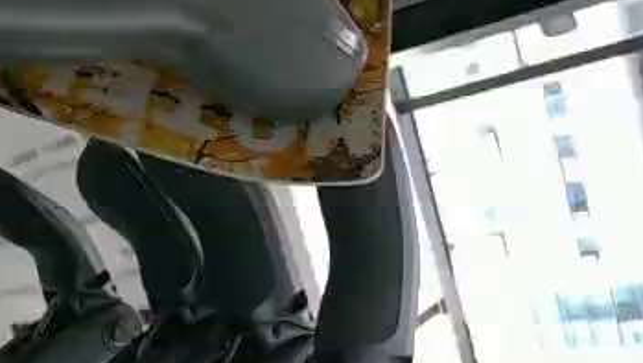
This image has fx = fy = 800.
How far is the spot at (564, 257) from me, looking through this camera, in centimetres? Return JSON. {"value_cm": 362.5}
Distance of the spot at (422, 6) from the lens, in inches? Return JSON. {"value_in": 42.2}
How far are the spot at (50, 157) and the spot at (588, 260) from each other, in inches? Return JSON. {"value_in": 94.2}
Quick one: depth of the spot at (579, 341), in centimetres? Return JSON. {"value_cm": 366.7}
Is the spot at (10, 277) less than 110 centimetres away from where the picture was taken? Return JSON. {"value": false}
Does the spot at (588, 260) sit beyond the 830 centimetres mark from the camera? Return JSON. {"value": false}
